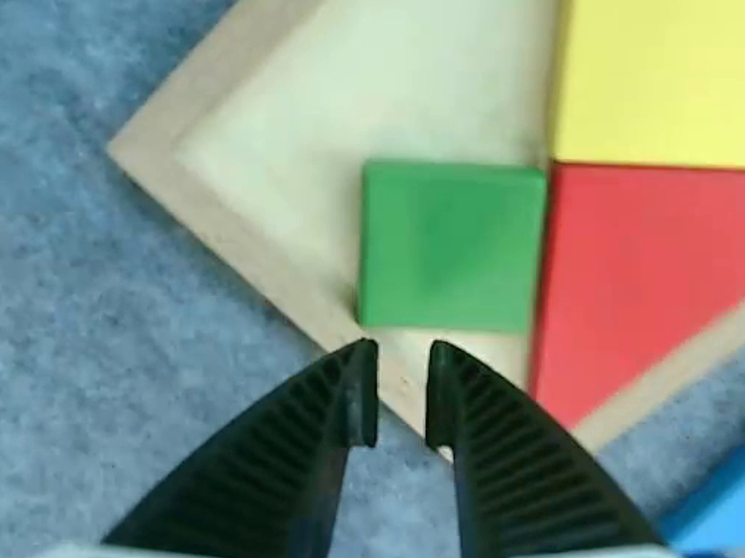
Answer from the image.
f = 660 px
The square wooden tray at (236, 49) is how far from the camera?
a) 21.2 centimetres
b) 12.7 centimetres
b) 12.7 centimetres
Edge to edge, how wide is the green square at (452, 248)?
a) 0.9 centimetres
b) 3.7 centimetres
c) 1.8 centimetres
b) 3.7 centimetres
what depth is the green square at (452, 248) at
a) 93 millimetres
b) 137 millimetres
b) 137 millimetres
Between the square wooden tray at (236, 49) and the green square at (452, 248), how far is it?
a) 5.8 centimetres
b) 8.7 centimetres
a) 5.8 centimetres
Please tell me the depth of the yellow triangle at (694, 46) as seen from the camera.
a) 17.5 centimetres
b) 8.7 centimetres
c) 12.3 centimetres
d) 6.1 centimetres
c) 12.3 centimetres
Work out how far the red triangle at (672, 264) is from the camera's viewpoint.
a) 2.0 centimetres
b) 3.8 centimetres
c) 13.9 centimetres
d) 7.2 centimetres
c) 13.9 centimetres
